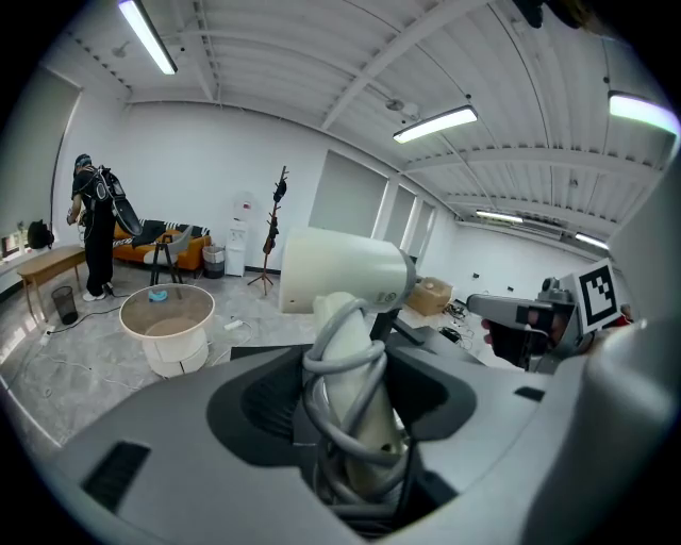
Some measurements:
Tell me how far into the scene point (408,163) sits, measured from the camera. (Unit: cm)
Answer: 279.5 cm
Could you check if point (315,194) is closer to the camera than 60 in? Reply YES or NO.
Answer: NO
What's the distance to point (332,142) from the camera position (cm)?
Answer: 239.7 cm
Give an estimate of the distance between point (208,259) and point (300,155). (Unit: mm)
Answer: 2119 mm
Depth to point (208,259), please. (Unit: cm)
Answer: 176.7 cm
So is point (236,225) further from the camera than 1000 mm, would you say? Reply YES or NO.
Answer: YES
